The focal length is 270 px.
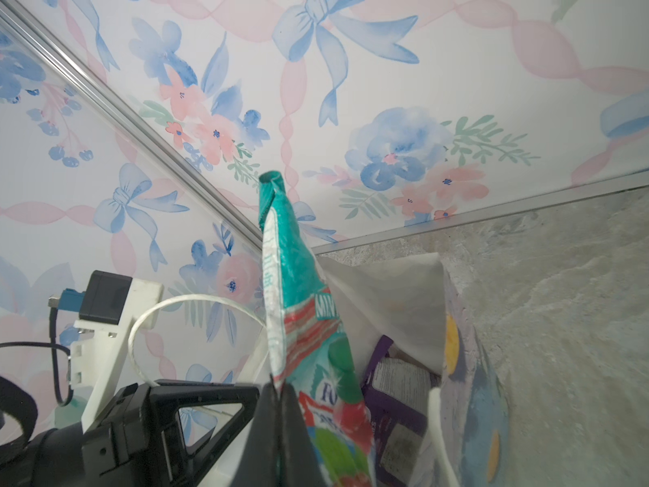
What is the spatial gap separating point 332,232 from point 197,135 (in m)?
0.353

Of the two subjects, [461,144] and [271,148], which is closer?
[461,144]

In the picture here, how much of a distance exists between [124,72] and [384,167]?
19.18 inches

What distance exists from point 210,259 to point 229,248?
0.200 ft

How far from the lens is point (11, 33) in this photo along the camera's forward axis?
1.223 ft

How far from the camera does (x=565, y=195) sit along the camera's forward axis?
0.443 m

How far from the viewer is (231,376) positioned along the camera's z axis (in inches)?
23.78

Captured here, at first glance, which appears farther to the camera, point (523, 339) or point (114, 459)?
point (523, 339)

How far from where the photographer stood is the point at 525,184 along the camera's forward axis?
0.470m

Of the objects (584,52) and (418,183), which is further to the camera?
(418,183)

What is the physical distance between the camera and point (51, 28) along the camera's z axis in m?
0.395

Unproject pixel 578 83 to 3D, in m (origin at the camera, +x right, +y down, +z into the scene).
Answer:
(0.283, -0.170, 0.366)

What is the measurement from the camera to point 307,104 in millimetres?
434

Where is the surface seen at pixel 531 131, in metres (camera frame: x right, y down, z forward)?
(0.267, -0.139, 0.413)

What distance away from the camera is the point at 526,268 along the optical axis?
41.1 cm

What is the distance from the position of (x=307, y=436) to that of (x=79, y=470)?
0.166m

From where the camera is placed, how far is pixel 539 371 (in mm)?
344

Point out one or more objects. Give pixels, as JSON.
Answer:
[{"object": "purple packet", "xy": [396, 380]}]
